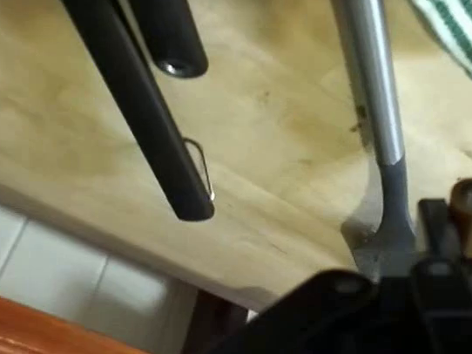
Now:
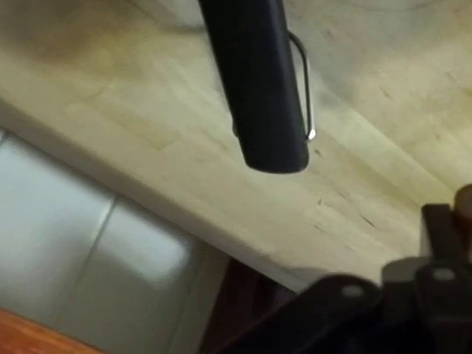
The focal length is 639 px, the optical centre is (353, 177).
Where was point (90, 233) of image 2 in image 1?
[92, 280]
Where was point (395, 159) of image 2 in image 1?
[278, 204]
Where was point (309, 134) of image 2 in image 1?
[211, 193]
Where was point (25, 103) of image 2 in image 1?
[42, 196]
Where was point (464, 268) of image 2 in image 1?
on the gripper
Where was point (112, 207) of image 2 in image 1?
[107, 261]
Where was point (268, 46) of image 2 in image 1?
[174, 154]
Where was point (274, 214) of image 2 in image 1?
[215, 250]
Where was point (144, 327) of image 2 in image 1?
[137, 344]
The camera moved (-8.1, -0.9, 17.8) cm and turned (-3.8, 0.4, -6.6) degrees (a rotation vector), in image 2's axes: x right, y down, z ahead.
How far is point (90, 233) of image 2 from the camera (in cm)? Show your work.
In image 1: (92, 280)
Lens distortion: small
Without the rotation = (92, 280) rotated by (3.8, -0.4, 6.6) degrees = (81, 207)
Disparity in y = 207 - 233 = -26 px
Pixels from centre = 207 - 177 = 30 px
Depth = (focal length * move down - pixels from centre * move ahead) / disparity = (639 * (-0.9) - 30 * 17.8) / (-26) = (-575.1 - 534) / (-26) = -1109.1 / (-26) = 42.7 cm
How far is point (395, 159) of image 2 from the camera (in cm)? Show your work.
In image 1: (278, 204)
Lens distortion: small
Without the rotation = (278, 204) rotated by (3.8, -0.4, 6.6) degrees = (273, 153)
Disparity in x = 273 - 395 = -122 px
Pixels from centre = 273 - 353 = -80 px
Depth = (focal length * move right - pixels from centre * move ahead) / disparity = (639 * (-8.1) - (-80) * 17.8) / (-122) = (-5175.9 - (-1424)) / (-122) = -3751.9 / (-122) = 30.8 cm
